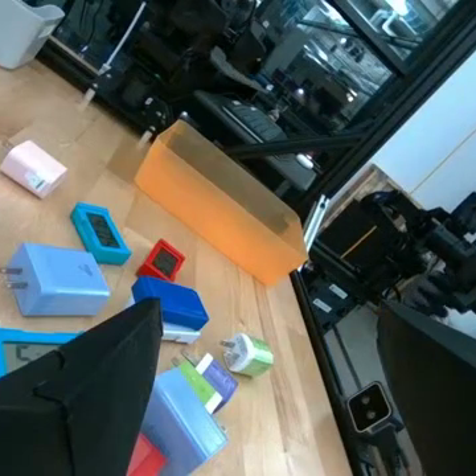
The width across the light blue block @ (66,291) works out to 6.4 centimetres.
The pink adapter measures 4.8 centimetres across.
distance from the pink adapter @ (31,165) to the light blue block @ (66,291) is roughly 14.8 centimetres
Out of the light blue block @ (66,291) and the pink adapter, the one further from the camera is the pink adapter.
